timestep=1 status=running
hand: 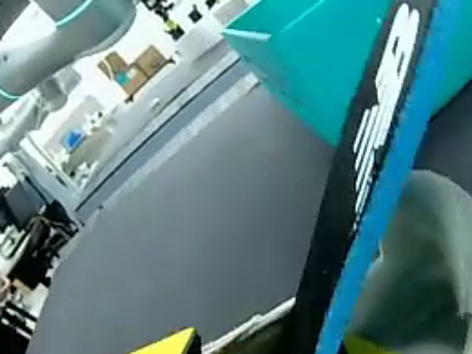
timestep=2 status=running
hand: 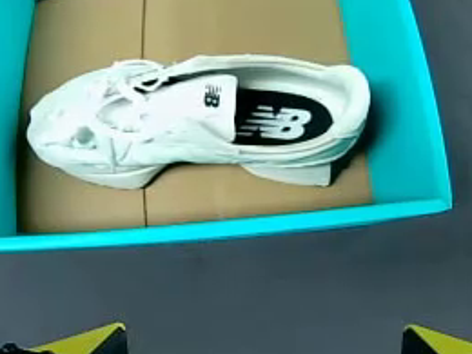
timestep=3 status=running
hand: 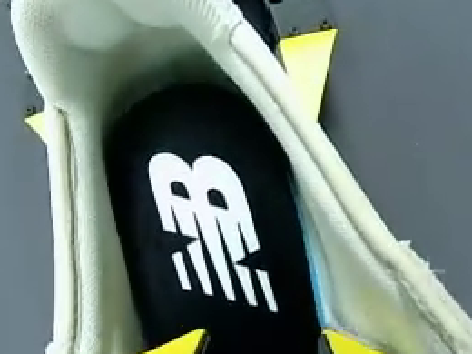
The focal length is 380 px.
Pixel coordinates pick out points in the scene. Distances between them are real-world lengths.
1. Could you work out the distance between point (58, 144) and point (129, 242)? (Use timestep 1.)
4.30 m.
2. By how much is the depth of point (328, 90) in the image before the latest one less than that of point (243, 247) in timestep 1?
0.08 m.
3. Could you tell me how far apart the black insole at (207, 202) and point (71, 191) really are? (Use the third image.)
0.04 m.
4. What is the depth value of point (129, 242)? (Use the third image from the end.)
0.61 m.
